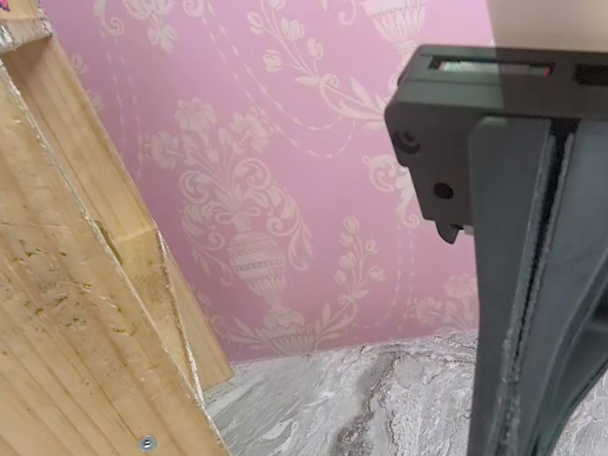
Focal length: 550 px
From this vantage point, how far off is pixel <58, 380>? 35.4 cm
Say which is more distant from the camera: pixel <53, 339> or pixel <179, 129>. pixel <179, 129>
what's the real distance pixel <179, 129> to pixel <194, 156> 3.4 cm
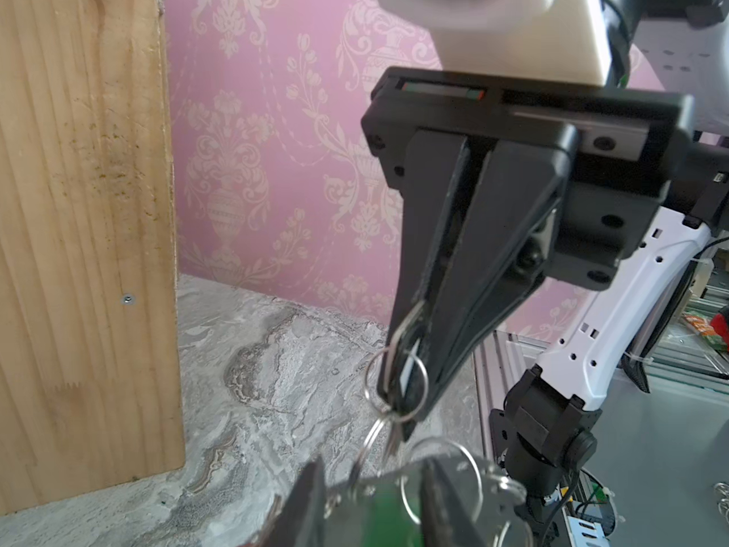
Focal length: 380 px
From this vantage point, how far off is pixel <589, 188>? 11.9 cm
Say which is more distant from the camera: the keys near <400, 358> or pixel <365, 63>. pixel <365, 63>
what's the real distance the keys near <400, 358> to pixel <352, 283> 67.1 cm
